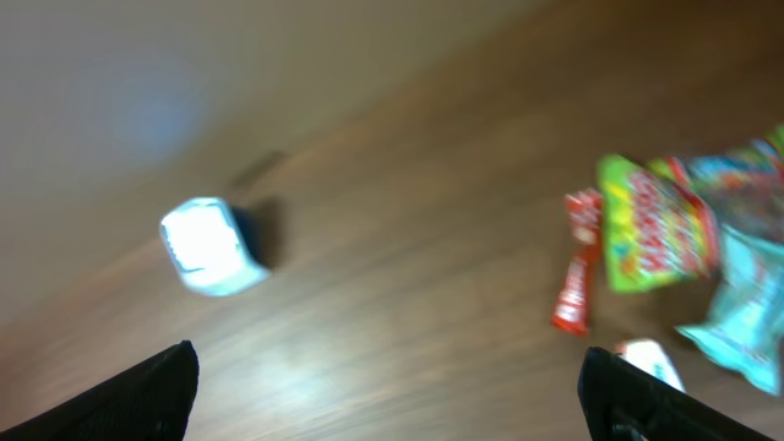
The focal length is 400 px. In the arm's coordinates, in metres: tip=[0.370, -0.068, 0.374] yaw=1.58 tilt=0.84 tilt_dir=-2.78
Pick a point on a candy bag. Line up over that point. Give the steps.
Candy bag: at (659, 222)
Spot straight below the gripper: (516, 364)
Gap right in the image ~ 0.152 m
Gap up in the image ~ 0.131 m
Image right, in the arm's axes = (cos(yaw), sin(yaw)) = (cos(1.58), sin(1.58)) = (-0.009, 1.000)
Image up, in the arm's axes = (-sin(yaw), cos(yaw)) = (-1.000, -0.009)
Move = gap right * image right + gap up * image up = 0.152 * (-0.009, 1.000) + 0.131 * (-1.000, -0.009) = (-0.132, 0.151) m
New position = tip + move = (0.370, -0.068) + (-0.132, 0.151) = (0.238, 0.083) m
Distance to move = sqrt((-0.132)**2 + 0.151**2) = 0.201 m
Lined up before the move (within 0.02 m)? 0.201 >= 0.02, so no
